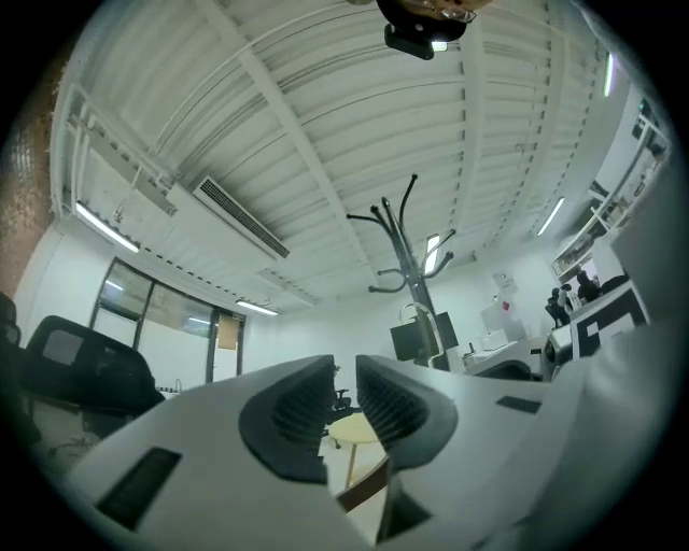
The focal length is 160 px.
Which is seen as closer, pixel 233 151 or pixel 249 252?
pixel 233 151

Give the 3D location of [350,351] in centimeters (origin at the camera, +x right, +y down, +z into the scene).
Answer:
(31.9, 341.7, 617.1)

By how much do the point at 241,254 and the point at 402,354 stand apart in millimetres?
5836

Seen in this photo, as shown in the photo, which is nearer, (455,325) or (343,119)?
(343,119)

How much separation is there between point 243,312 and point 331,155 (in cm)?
738.2

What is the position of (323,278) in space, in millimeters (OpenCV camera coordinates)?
(-707, 374, 5928)

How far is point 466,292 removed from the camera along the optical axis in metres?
5.707

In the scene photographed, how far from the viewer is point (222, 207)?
95.54 inches

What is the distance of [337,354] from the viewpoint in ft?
20.516

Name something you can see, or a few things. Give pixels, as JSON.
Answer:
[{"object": "black coat stand", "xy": [404, 265]}]

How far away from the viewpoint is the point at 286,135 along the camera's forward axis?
206.0cm

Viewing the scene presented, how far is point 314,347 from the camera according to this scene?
21.920 ft

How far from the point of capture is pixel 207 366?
444.3 cm

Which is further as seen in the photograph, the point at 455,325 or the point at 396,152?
the point at 455,325

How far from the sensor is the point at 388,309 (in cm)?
658.1

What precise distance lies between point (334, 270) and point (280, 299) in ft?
10.165

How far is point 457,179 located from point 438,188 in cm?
51.6

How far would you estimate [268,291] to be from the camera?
20.021 feet
